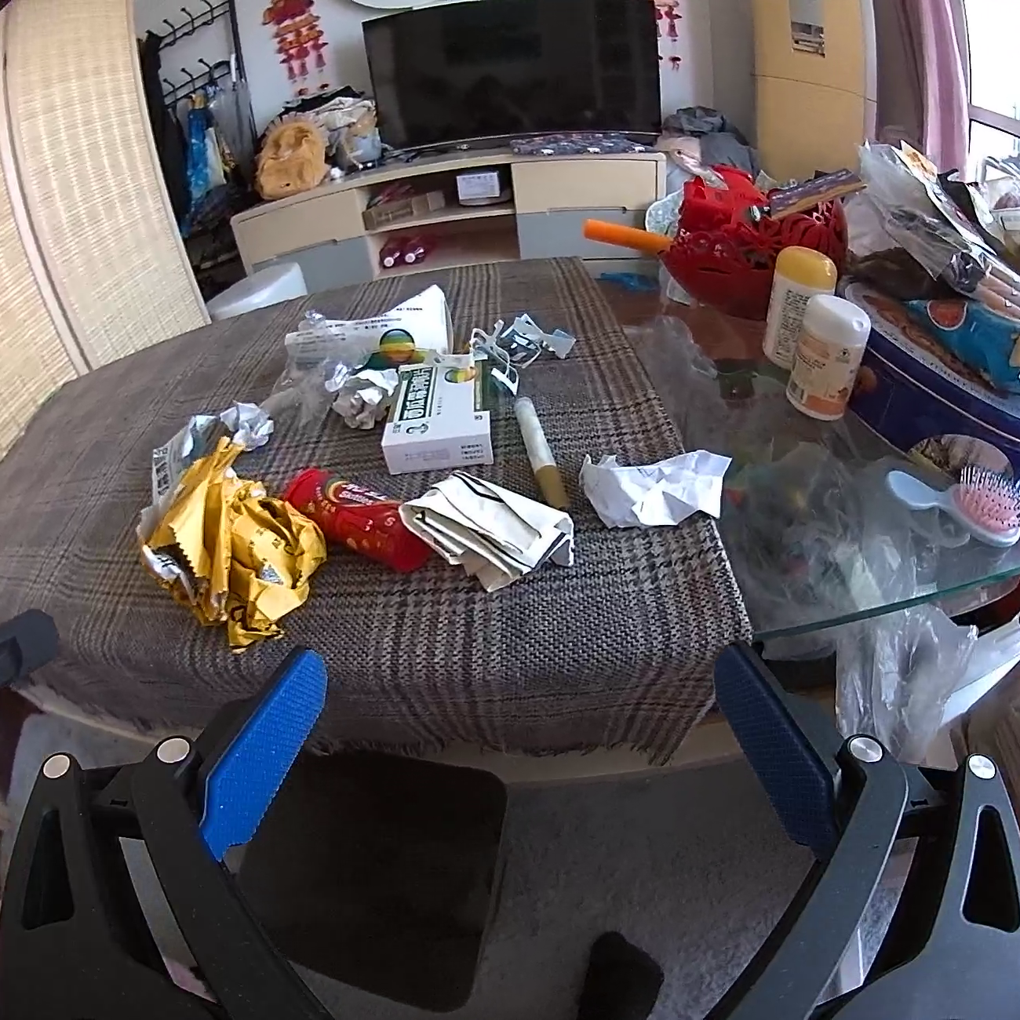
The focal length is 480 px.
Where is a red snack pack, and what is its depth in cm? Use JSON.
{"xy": [354, 519], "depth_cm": 23.1}
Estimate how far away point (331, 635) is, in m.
0.216
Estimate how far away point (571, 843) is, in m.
0.443
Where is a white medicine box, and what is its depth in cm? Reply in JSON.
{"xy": [440, 428], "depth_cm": 27.9}
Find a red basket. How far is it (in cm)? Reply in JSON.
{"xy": [738, 244], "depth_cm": 33.1}
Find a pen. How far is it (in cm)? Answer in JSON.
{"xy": [542, 452], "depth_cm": 27.5}
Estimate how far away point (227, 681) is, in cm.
21.8
